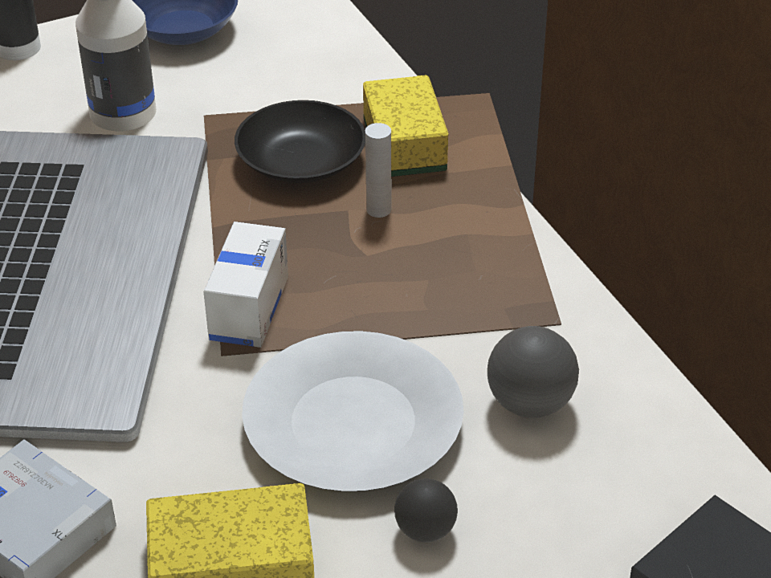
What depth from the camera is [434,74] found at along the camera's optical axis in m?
2.64

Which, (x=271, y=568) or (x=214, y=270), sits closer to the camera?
(x=271, y=568)

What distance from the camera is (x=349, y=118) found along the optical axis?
1.39 m

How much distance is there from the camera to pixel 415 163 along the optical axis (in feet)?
4.46

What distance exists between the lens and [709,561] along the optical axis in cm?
102.4

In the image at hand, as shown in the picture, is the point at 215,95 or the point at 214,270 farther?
the point at 215,95

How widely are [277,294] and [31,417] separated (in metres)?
0.22

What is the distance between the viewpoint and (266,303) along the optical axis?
120.1 centimetres

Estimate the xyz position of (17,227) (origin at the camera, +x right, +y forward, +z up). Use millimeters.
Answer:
(-305, 1296, 51)

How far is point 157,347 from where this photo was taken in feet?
3.91

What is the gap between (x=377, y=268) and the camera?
1.27m

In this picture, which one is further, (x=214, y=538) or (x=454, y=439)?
(x=454, y=439)

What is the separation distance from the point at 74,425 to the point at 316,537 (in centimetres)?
20.1

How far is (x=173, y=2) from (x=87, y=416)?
0.57 metres

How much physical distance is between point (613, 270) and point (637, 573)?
914mm

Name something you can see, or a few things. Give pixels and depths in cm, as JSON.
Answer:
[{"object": "ball", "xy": [532, 372], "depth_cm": 110.6}, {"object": "bowl", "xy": [299, 140], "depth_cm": 139.8}]

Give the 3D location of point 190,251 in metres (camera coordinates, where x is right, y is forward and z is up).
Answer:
(-0.161, 1.293, 0.031)

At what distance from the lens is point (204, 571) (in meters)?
1.00
